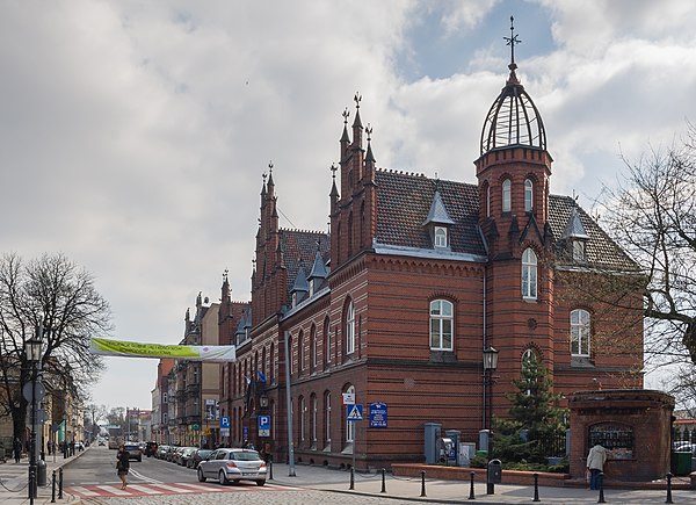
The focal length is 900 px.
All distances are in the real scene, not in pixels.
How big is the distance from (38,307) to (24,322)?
1.37 meters

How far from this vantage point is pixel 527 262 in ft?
133

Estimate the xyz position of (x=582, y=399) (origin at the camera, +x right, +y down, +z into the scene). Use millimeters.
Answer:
(7547, 4733, 28891)

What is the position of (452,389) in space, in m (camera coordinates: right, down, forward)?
(4.65, 6.06, 39.84)

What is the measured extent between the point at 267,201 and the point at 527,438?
109 ft

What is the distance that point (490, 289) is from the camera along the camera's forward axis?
40.8 m

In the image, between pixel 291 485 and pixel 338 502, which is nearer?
pixel 338 502

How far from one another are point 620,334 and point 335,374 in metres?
17.9

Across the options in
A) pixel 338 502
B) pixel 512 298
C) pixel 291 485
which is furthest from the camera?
pixel 512 298

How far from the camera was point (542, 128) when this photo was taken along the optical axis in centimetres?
4153

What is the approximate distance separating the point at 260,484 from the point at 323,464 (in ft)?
41.9

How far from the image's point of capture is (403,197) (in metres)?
41.9

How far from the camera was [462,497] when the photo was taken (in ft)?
83.4

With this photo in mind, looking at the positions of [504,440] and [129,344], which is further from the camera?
[129,344]

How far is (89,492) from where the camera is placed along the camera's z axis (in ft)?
99.9

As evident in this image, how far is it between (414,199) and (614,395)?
16.5 meters

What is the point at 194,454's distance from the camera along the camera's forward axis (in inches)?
2085

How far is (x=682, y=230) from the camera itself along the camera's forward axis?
91.2 ft

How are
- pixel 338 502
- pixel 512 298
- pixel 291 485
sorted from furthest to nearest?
1. pixel 512 298
2. pixel 291 485
3. pixel 338 502

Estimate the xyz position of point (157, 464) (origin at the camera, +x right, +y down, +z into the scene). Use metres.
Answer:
(-12.51, 13.92, 58.97)

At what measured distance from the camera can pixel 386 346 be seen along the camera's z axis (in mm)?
39031

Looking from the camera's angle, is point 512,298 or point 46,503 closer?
point 46,503

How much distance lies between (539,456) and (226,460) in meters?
11.7
